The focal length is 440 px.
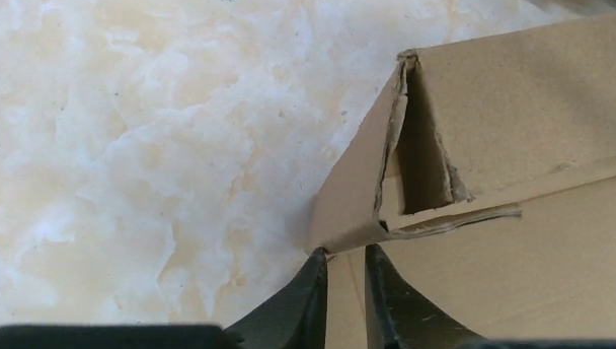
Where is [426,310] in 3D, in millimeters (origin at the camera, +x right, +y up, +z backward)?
(25, -28, -88)

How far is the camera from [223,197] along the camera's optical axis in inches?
8.31

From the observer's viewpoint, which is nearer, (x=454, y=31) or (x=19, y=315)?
(x=19, y=315)

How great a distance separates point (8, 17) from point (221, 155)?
0.120 metres

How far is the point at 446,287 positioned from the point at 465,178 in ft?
0.463

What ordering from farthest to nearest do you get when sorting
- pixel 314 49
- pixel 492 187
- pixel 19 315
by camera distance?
pixel 314 49 → pixel 19 315 → pixel 492 187

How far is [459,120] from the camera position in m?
0.086

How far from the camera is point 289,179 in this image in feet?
0.708

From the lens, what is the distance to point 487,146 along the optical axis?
3.32 inches

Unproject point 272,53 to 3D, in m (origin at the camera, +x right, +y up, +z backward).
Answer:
(-0.018, 0.062, -0.231)

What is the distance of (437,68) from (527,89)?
0.063ft

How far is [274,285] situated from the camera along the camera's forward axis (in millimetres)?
203

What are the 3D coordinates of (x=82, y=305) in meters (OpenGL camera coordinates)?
(-0.097, -0.057, -0.194)

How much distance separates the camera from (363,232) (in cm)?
11.9

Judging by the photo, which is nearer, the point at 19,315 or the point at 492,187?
the point at 492,187

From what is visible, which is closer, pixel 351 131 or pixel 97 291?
pixel 97 291

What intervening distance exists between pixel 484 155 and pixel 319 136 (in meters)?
0.142

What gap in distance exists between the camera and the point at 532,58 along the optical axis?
8.8cm

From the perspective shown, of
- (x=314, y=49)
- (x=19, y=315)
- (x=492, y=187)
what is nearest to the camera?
(x=492, y=187)

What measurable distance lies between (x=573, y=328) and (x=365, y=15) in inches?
7.78

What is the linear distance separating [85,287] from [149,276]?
2.7 cm

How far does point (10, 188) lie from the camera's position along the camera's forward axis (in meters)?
0.204

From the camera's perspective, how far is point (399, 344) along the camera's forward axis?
0.068 metres
